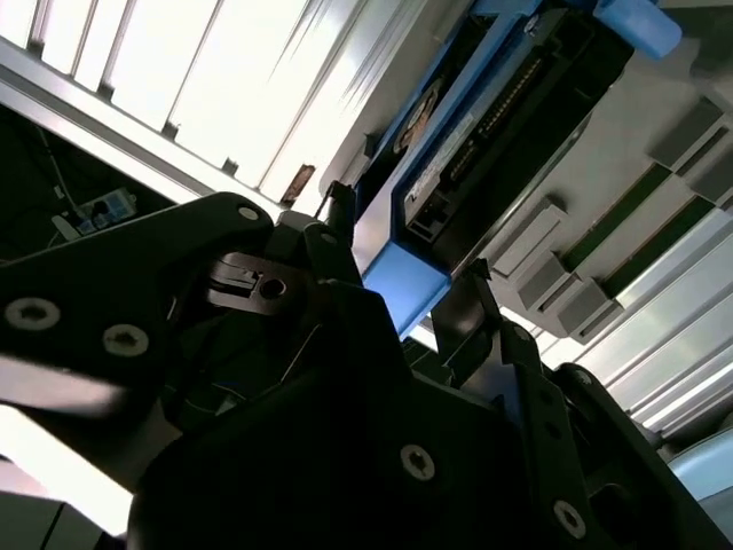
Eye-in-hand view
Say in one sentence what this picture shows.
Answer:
A black robotic gripper is close to a blue frame holding a dark electronic part, with ridged metal surfaces around it.
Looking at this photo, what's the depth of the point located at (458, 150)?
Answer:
116 millimeters
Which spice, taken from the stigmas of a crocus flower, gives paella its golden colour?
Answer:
Saffron
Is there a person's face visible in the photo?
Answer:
No, there isn't.
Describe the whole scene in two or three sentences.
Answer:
A black gripper with round metal screws fills the lower part of the view, its fingers reaching towards a blue frame with a dark electronic part in it. To the right is a grey piece with slots and green strips, and ridged silvery metal surfaces lie at the upper left and the right. The upper left is brightly lit, while the area at the far left is dark.
